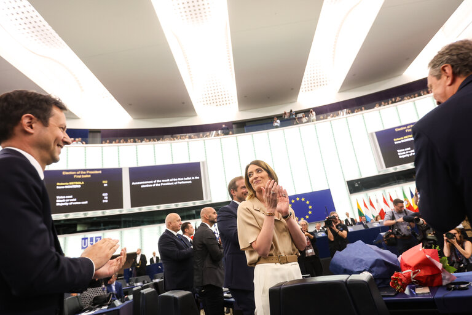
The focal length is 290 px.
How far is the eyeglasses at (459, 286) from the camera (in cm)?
150.9
